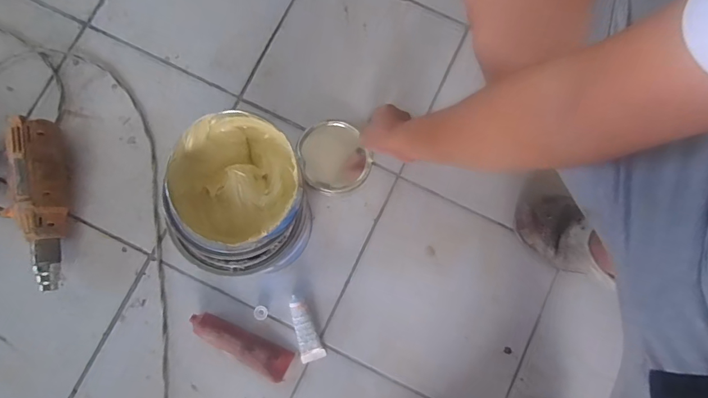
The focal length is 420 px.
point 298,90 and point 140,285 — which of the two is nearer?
point 140,285

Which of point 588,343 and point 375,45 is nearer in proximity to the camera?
point 588,343

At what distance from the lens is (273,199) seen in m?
0.422

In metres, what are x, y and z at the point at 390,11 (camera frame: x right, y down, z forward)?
(0.066, -0.343, 0.774)

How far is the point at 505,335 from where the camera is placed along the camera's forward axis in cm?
69.4

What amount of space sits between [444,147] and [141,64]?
558 millimetres

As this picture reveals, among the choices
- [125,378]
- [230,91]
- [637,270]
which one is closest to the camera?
[637,270]

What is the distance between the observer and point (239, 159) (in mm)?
453

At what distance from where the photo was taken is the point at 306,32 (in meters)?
0.756

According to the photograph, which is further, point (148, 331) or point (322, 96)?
point (322, 96)

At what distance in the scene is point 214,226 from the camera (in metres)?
0.415

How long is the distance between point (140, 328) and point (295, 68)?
0.508 m

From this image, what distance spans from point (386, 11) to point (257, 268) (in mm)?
543

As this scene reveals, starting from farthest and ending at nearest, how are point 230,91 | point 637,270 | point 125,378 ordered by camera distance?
point 230,91 > point 125,378 > point 637,270

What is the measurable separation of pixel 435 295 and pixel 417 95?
34.7 cm

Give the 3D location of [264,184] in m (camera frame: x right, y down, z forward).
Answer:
(-0.094, -0.015, 0.432)

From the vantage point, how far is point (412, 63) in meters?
0.764

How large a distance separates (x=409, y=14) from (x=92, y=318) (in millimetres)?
752

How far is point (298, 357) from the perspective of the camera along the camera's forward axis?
2.142ft

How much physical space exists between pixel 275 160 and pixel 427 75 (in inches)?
16.65

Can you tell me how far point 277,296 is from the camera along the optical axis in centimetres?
66.9

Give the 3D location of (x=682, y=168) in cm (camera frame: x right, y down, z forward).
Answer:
(29.3, -2.8, 39.2)

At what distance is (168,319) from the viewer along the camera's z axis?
0.652 m
